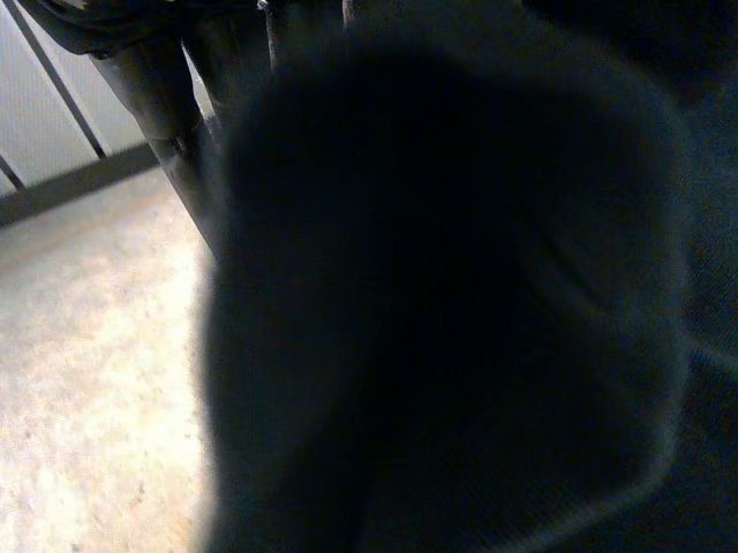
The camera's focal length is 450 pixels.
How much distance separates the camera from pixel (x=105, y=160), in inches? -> 46.5 inches
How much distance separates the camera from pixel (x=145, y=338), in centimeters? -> 77.0 centimeters
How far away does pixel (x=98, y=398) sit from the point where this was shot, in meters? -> 0.689 meters
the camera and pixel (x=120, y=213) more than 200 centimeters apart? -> no
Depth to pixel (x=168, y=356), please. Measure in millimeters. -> 732 millimeters
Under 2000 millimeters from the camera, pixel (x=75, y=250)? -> yes
